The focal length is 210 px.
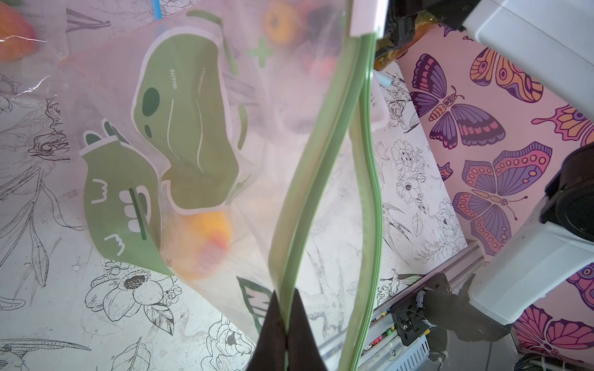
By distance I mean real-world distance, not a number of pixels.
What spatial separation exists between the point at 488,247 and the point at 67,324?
0.90 meters

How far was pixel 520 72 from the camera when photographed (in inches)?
18.98

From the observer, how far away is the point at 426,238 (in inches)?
21.25

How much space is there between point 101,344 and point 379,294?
0.46 metres

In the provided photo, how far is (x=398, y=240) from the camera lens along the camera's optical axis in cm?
49.6

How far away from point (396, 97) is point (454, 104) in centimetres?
15.5

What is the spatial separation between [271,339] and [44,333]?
0.33 meters

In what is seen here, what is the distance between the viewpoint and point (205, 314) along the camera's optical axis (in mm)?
298

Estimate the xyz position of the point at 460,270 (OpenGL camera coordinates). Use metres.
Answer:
(0.458, -0.220, -0.550)

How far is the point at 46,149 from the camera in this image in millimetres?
271

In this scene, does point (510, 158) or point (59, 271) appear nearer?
point (59, 271)

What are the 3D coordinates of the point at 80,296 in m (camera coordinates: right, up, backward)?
(-0.249, -0.131, -0.251)

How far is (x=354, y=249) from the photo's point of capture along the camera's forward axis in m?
0.43

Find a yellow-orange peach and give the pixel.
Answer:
(199, 244)

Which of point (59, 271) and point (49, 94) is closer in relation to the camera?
point (59, 271)

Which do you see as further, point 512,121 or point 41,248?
point 512,121

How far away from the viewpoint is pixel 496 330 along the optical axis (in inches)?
12.97

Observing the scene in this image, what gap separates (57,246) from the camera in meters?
0.25
